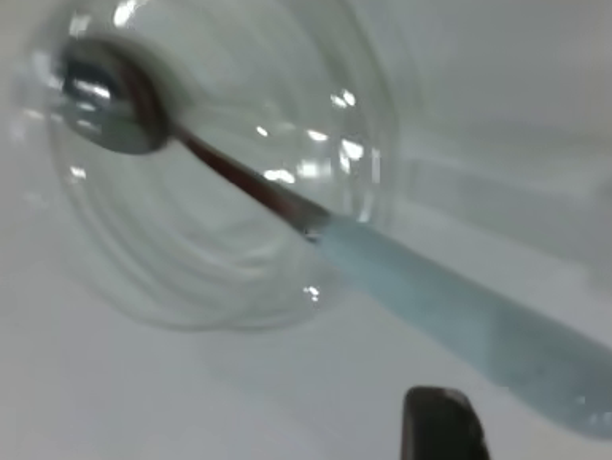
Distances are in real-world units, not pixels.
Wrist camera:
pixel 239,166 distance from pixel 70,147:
2.1 inches
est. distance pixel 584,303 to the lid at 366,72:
2.4 inches
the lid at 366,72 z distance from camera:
7.7 inches
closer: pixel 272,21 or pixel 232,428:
Pixel 272,21
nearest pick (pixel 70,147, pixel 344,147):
Pixel 344,147
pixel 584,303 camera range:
7.6 inches
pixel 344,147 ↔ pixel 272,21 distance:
1.2 inches
